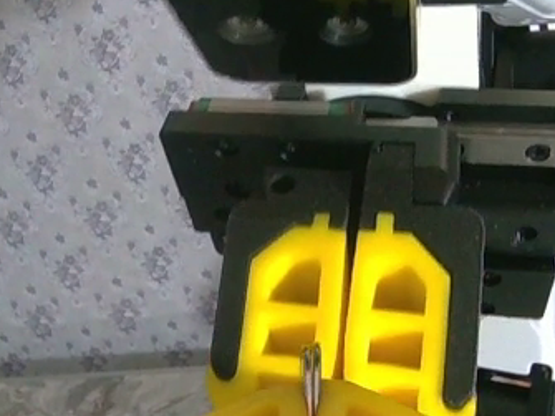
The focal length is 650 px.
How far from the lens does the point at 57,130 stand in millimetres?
754

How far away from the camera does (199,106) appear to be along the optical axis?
158mm

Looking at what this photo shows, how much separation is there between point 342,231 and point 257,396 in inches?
2.23

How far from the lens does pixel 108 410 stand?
702 mm

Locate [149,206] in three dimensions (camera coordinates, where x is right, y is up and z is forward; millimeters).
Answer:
(-150, 3, 772)

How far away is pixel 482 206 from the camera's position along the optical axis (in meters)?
0.162

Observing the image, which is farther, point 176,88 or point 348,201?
point 176,88

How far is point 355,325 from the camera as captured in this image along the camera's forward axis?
0.128 meters

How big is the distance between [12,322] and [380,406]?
33.99 inches

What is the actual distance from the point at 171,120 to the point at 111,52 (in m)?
0.598

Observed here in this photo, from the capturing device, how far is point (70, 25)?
707 mm

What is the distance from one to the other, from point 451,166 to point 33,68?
2.244ft

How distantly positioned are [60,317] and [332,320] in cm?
78.1

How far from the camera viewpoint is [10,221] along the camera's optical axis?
805mm

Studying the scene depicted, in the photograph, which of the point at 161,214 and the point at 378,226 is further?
the point at 161,214

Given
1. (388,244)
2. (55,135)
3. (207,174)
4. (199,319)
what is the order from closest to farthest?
(388,244), (207,174), (55,135), (199,319)

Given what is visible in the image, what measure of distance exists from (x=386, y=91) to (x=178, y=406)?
23.26 inches

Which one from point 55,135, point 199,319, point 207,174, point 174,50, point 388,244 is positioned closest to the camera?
point 388,244

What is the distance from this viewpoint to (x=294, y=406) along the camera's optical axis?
83 mm

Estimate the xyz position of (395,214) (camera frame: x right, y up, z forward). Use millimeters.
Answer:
(24, -1, 134)

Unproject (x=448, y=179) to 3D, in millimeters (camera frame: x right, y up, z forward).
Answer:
(36, 6, 135)

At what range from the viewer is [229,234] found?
0.463 feet
